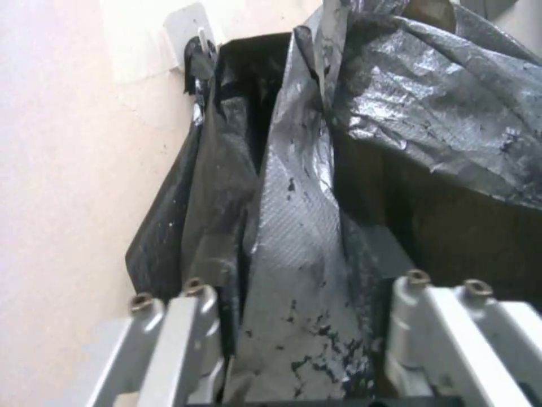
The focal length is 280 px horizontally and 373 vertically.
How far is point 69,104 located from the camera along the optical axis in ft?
0.914

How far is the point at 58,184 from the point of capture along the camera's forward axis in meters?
0.274

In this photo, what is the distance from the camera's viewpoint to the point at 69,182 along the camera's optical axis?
27.8 cm

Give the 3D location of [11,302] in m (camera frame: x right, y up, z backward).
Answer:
(-0.250, -0.069, -0.259)

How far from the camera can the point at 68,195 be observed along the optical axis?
0.910 ft

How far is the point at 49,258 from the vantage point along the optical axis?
0.269m

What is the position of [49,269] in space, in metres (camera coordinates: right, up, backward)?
(-0.221, -0.048, -0.268)

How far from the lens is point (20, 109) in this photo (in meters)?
0.258

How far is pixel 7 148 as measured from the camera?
0.837 ft

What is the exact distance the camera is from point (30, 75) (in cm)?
26.2

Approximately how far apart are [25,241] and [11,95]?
10.4 cm

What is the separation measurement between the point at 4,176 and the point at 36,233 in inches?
1.87

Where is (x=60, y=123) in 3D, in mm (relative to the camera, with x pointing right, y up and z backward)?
(-215, 62, -275)

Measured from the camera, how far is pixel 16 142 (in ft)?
0.846
